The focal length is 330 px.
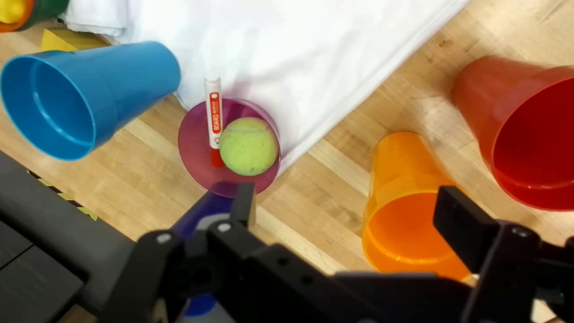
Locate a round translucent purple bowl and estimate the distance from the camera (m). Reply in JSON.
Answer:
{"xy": [195, 141], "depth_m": 0.386}

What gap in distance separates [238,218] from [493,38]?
31.1 centimetres

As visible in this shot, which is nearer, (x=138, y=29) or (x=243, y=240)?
(x=243, y=240)

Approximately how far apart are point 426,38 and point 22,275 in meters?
2.767

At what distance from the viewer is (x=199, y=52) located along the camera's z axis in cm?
36.8

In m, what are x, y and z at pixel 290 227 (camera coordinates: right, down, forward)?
(0.005, 0.091, 0.453)

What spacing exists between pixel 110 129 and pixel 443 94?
322 millimetres

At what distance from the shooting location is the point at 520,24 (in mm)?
298

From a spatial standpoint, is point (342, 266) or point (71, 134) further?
point (342, 266)

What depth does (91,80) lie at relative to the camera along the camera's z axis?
0.862 ft

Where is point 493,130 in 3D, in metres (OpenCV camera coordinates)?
(0.130, -0.019, 0.207)

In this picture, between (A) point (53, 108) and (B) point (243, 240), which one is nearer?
(B) point (243, 240)

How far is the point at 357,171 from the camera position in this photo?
39.4 cm

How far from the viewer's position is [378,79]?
0.335 metres

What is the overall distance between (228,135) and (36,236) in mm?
2564

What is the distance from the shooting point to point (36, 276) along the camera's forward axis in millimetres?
2201

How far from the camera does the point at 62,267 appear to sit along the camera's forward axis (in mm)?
2308

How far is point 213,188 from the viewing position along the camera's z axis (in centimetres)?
39.3
